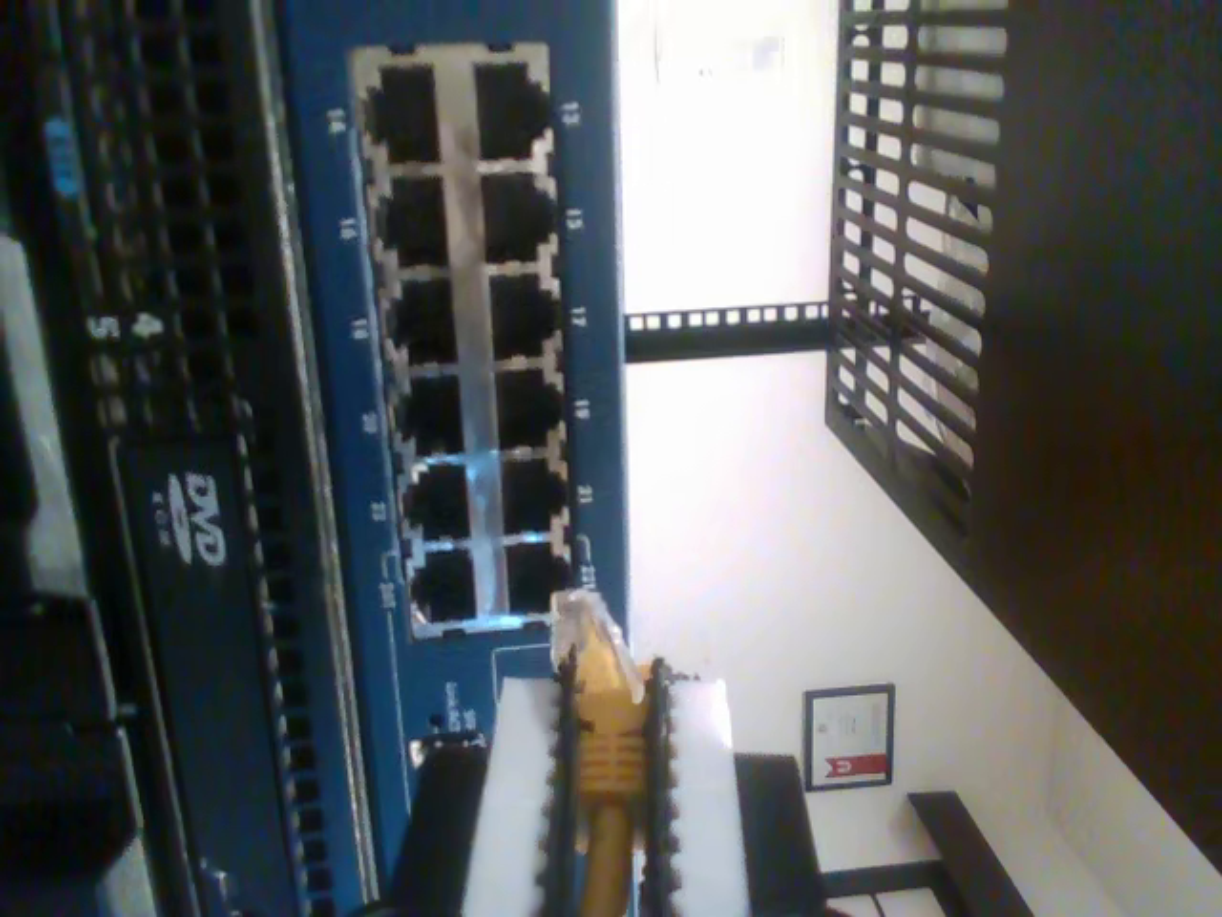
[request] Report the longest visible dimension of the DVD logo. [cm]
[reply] 1.3 cm
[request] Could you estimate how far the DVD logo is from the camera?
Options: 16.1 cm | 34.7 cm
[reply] 16.1 cm
